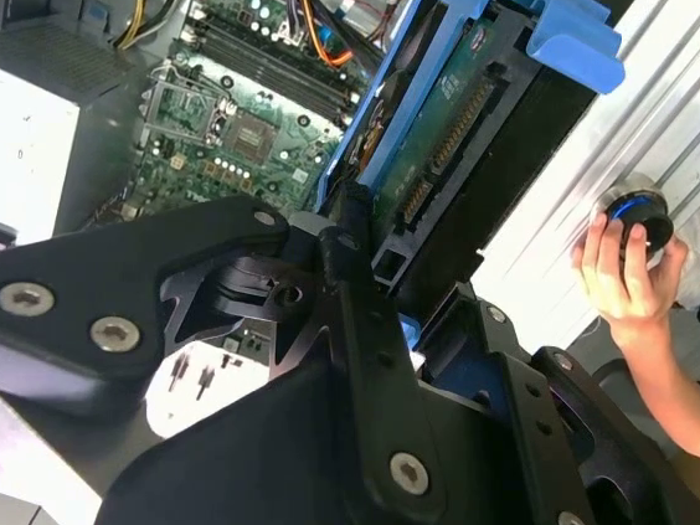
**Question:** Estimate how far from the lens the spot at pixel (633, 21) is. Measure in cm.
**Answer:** 41.6

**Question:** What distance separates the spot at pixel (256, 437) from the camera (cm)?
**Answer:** 6.7

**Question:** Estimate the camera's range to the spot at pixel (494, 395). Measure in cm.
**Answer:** 9.5

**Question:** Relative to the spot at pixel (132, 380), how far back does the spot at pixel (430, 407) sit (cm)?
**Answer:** 2.1

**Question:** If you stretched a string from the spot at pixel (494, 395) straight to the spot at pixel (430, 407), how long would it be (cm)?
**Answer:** 1.7

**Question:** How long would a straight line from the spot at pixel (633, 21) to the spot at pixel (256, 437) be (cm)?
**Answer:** 49.2

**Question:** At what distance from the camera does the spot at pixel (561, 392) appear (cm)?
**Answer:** 11.1

